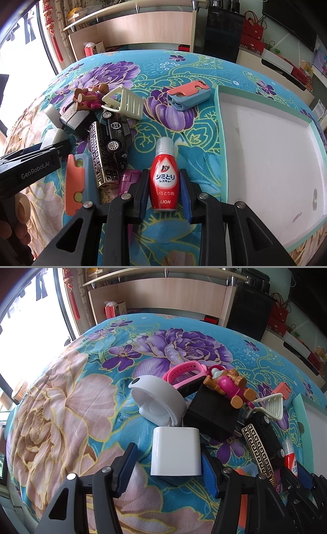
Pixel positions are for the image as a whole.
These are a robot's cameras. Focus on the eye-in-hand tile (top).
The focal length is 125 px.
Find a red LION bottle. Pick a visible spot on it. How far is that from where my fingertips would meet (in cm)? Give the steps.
Where the fingertips would meet: at (164, 175), depth ~ 12.9 cm
Red LION bottle: at (163, 176), depth ~ 10.5 cm
Ahead = object depth - fingertip depth = 10.5 - 12.9 = -2.4 cm
Right of the fingertips ~ -0.1 cm
Down from the fingertips ~ -0.6 cm
Total distance = sqrt(ahead**2 + right**2 + down**2) = sqrt((-2.4)**2 + (-0.1)**2 + (-0.6)**2) = 2.5 cm
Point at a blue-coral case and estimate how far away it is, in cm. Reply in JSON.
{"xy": [188, 97], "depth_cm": 16.9}
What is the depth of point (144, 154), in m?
0.138
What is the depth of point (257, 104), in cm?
16.6
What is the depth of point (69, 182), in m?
0.098
